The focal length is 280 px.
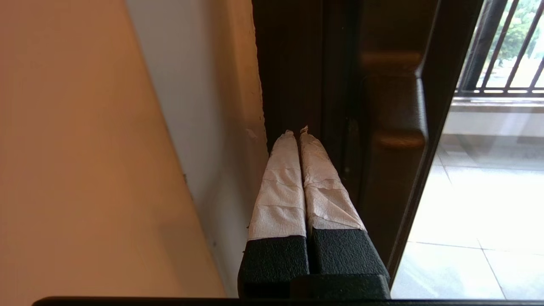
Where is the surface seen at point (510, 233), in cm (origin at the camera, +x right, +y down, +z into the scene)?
(112.2, 36.0, 130.8)

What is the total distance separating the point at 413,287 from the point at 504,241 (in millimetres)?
521

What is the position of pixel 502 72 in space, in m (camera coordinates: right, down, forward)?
(1.397, -0.521, 1.680)

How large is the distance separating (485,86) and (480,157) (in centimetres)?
45.5

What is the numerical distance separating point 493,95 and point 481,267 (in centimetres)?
113.0

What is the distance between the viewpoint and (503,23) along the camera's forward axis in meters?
1.487

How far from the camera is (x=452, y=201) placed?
148.5cm

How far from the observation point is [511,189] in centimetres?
150.2

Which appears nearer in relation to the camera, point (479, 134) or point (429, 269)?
point (429, 269)

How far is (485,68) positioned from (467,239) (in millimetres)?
1065

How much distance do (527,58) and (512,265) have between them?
121.6 centimetres

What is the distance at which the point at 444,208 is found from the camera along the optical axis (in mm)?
1458

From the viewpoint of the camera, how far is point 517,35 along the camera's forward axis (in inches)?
60.42

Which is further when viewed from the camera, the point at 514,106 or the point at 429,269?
the point at 514,106

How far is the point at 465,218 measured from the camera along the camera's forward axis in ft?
4.573

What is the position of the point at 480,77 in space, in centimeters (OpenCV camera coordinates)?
(128.3, -49.8, 170.8)

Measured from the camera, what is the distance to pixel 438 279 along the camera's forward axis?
118.1cm

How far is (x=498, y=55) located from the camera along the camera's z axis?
1.615 meters

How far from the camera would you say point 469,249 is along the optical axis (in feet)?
4.170

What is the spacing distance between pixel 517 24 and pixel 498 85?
36.6 cm
